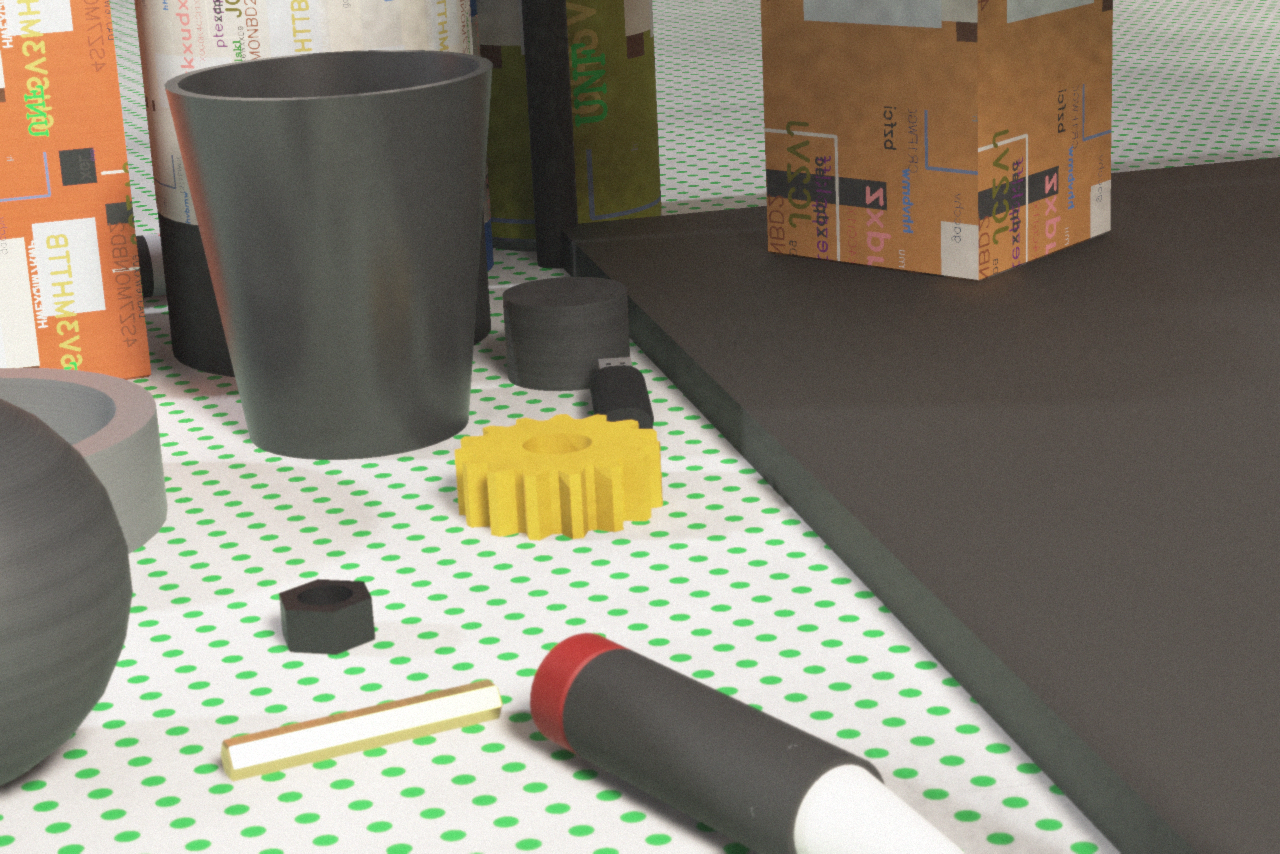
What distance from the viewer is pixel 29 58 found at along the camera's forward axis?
0.587m

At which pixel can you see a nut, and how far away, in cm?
(327,616), 42.5 cm

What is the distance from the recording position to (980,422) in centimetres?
50.5

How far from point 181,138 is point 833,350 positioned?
6.37 inches

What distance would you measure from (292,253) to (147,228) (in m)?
0.300

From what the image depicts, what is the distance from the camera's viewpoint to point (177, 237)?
0.615 meters

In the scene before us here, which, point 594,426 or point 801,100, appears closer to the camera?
point 594,426

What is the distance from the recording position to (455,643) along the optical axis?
1.411 ft

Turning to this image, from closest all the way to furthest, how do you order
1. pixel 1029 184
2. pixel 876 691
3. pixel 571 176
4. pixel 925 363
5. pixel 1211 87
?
pixel 876 691 < pixel 925 363 < pixel 1029 184 < pixel 571 176 < pixel 1211 87

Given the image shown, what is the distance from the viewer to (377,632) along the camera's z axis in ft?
1.434

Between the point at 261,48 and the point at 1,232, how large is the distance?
0.082m

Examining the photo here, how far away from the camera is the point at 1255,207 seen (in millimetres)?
699

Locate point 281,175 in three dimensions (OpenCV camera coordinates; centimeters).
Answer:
(-7.8, -5.5, 51.3)

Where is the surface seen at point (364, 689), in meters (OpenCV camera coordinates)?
(-0.048, 0.046, 0.412)

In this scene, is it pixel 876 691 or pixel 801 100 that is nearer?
pixel 876 691

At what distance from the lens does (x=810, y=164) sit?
0.652m

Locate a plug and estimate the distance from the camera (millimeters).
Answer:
[621,392], 547 millimeters

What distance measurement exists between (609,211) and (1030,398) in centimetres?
24.5

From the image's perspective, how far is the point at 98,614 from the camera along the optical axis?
1.187ft
